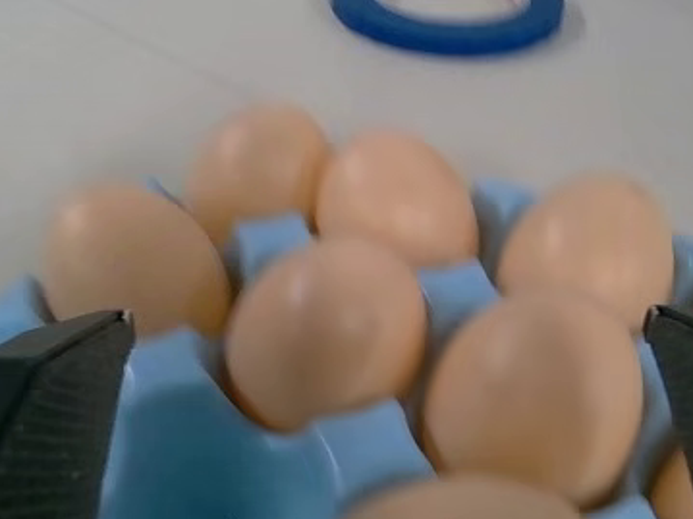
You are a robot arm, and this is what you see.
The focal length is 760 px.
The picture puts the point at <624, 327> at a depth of 161 millimeters.
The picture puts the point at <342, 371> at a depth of 161 millimeters.
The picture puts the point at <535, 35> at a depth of 372 millimeters.
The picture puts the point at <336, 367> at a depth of 161 millimeters.
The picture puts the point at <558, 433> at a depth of 144 millimeters.
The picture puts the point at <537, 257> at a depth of 185 millimeters.
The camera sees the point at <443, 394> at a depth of 155 millimeters.
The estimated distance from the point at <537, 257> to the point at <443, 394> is 49 millimeters.
